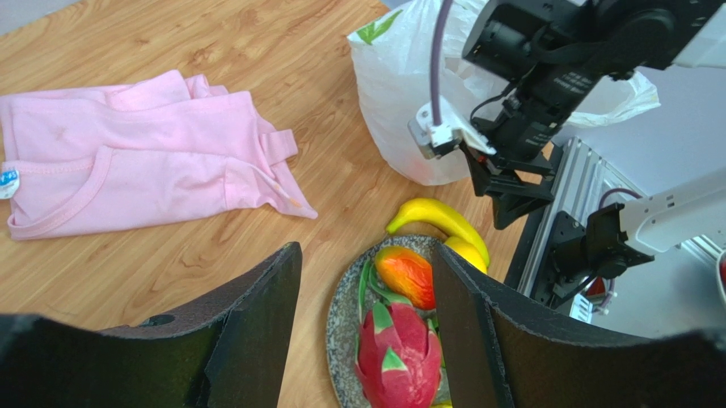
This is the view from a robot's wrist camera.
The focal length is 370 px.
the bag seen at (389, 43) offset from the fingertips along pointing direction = 307 mm
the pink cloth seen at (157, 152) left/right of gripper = left
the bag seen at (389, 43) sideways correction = 21 mm right
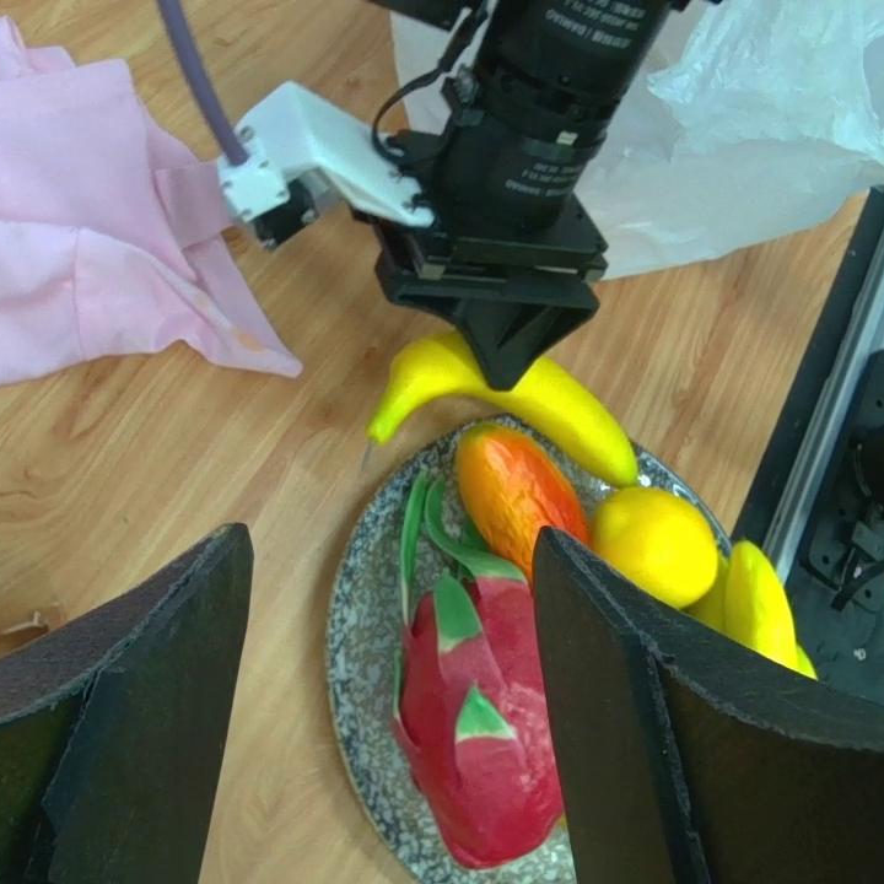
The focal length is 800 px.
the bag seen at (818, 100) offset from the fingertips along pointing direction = 253 mm
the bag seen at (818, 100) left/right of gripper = right
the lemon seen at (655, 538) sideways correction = 133 mm right
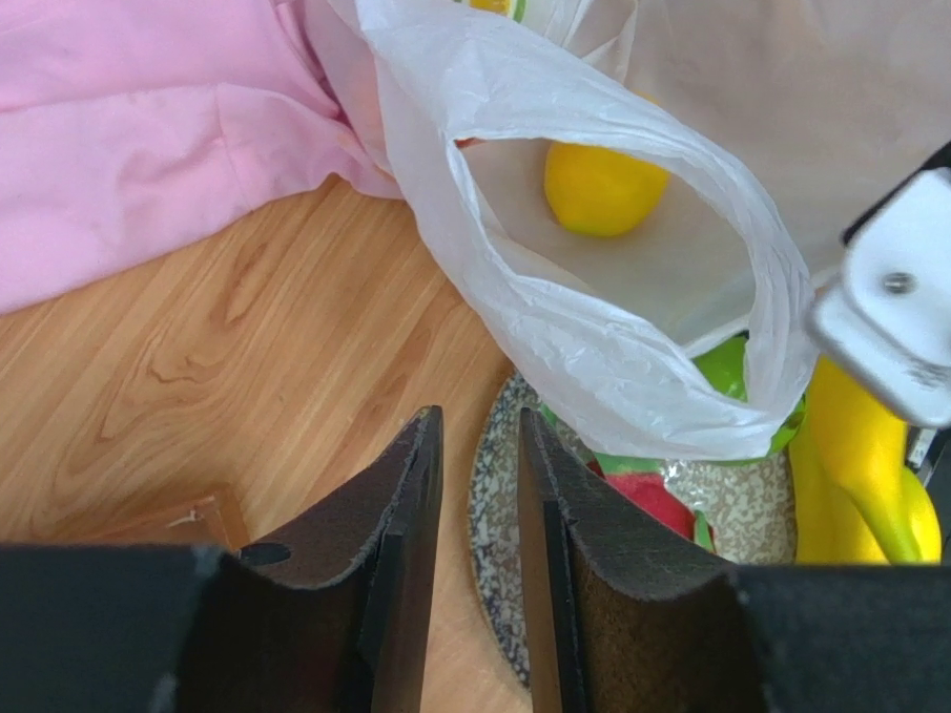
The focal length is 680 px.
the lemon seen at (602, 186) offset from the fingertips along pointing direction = 208 mm
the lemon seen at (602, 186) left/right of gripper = right
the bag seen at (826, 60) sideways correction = 225 mm right
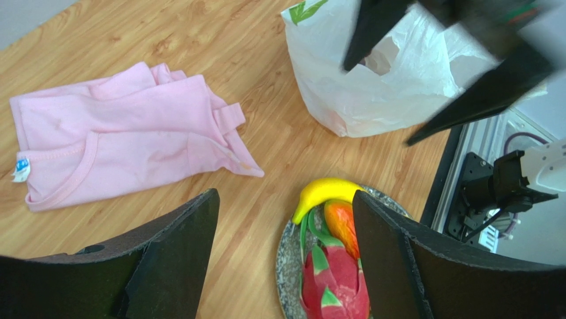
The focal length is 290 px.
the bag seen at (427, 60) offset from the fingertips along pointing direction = 237 mm
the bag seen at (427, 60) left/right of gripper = right
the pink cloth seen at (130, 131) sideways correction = 225 mm left
